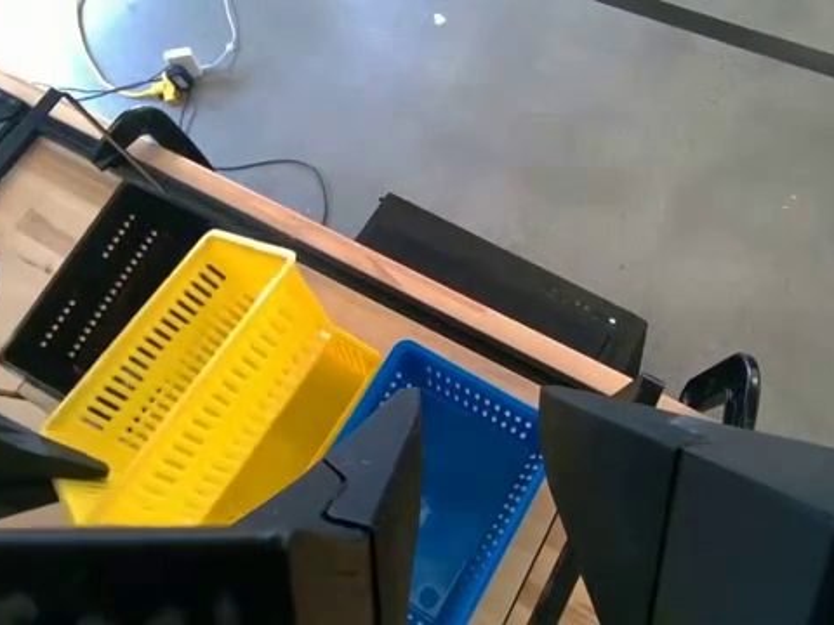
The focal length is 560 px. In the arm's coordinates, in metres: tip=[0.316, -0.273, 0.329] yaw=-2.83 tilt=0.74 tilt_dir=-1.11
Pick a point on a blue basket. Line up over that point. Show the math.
Blue basket: pixel (483, 474)
Where the gripper would land: (503, 497)
Error right in the image ≈ -0.013 m
Error up in the image ≈ 0.016 m
Image right, in the arm's axes = (cos(yaw), sin(yaw)) = (cos(-2.83), sin(-2.83)) = (-0.952, -0.307)
Image up, in the arm's axes = (-sin(yaw), cos(yaw)) = (0.307, -0.952)
Move = error right × image right + error up × image up = -0.013 × (-0.952, -0.307) + 0.016 × (0.307, -0.952) = (0.017, -0.011) m
Goal = tip + move = (0.316, -0.273) + (0.017, -0.011) = (0.333, -0.284) m
Length of the move = √(0.017² + (-0.011)²) = 0.02025 m
Lined up before moving (within 0.02 m)? 0.02025 ≥ 0.02, so no
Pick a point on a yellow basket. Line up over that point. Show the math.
Yellow basket: pixel (209, 405)
Where the gripper would land: (503, 497)
Error right in the image ≈ -0.173 m
Error up in the image ≈ 0.049 m
Image right, in the arm's axes = (cos(yaw), sin(yaw)) = (cos(-2.83), sin(-2.83)) = (-0.952, -0.307)
Image up, in the arm's axes = (-sin(yaw), cos(yaw)) = (0.307, -0.952)
Move = error right × image right + error up × image up = -0.173 × (-0.952, -0.307) + 0.049 × (0.307, -0.952) = (0.180, 0.006) m
Goal = tip + move = (0.316, -0.273) + (0.180, 0.006) = (0.496, -0.267) m
Length of the move = √(0.180² + 0.006²) = 0.180 m
Lined up before moving (within 0.02 m)? 0.180 ≥ 0.02, so no
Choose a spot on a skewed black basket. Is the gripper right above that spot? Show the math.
Skewed black basket: pixel (139, 236)
Where the gripper would land: (503, 497)
Error right in the image ≈ -0.272 m
Error up in the image ≈ 0.193 m
Image right, in the arm's axes = (cos(yaw), sin(yaw)) = (cos(-2.83), sin(-2.83)) = (-0.952, -0.307)
Image up, in the arm's axes = (-sin(yaw), cos(yaw)) = (0.307, -0.952)
Move = error right × image right + error up × image up = -0.272 × (-0.952, -0.307) + 0.193 × (0.307, -0.952) = (0.318, -0.100) m
Goal = tip + move = (0.316, -0.273) + (0.318, -0.100) = (0.634, -0.373) m
Length of the move = √(0.318² + (-0.100)²) = 0.333 m
Lined up (within 0.02 m)? 0.333 ≥ 0.02, so no
